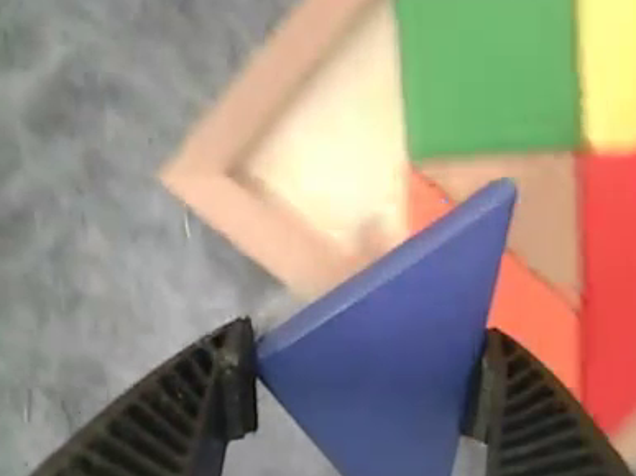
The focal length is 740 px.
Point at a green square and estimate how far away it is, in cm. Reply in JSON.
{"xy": [487, 41], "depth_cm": 16.0}
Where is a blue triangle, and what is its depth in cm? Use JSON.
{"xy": [370, 368], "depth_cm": 12.3}
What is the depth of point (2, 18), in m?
0.16
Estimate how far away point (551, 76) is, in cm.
16.1
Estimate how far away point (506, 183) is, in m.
0.12
